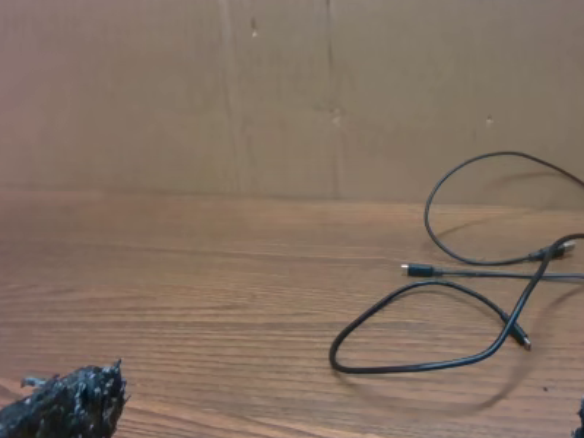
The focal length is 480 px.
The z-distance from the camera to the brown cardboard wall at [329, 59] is 58.9 centimetres.
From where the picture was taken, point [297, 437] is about 30.8 centimetres away.
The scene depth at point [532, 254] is 46.5 centimetres.
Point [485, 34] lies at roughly 51.6 centimetres from the camera.
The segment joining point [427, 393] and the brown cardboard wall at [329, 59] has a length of 42.0 centimetres.
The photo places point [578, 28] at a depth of 48.1 centimetres.
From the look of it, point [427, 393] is 32.4 centimetres from the camera.
